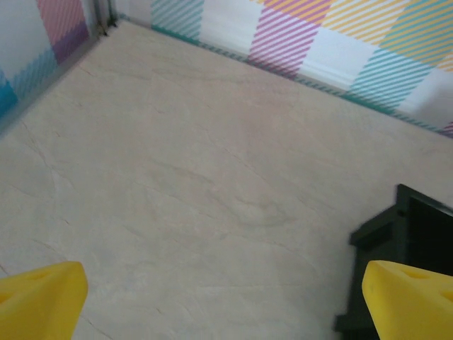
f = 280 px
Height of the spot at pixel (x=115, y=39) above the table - 0.00 meters
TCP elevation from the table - 0.17 meters
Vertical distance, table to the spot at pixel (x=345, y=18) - 0.10 meters
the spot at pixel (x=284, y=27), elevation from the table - 0.06 meters
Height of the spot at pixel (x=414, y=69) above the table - 0.07 meters
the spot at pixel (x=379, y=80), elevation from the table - 0.03 meters
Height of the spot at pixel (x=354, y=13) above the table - 0.11 meters
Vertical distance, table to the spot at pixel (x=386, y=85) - 0.03 meters
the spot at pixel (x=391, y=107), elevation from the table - 0.00 meters
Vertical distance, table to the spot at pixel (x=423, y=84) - 0.05 meters
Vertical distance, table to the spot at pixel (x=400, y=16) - 0.12 meters
